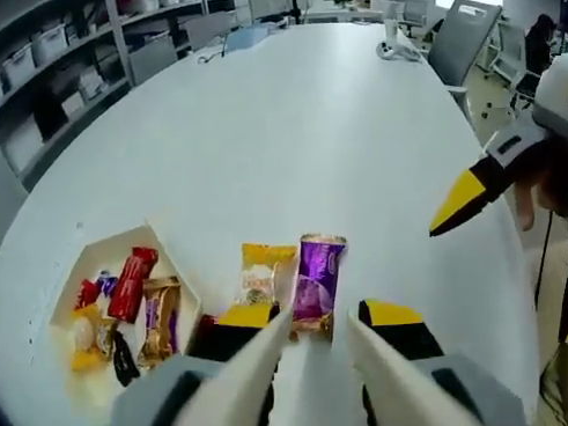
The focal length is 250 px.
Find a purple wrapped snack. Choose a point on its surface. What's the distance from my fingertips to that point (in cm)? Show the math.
Where the fingertips would meet: pixel (311, 289), depth ≈ 12.4 cm
Purple wrapped snack: pixel (317, 284), depth ≈ 16.9 cm
Forward = object depth − fingertip depth = 16.9 − 12.4 = 4.5 cm
Right of the fingertips ≈ 0.3 cm
Down from the fingertips ≈ 1.4 cm
Straight-line distance = √(forward² + right² + down²) = √(4.5² + 0.3² + 1.4²) = 4.7 cm
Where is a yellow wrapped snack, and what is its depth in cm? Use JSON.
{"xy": [264, 270], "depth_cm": 18.0}
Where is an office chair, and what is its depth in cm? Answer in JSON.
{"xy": [462, 32], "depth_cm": 62.7}
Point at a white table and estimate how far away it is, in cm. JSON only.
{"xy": [311, 114], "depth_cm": 37.9}
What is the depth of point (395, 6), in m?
2.348
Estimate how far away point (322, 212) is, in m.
0.237
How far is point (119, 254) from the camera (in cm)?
19.6
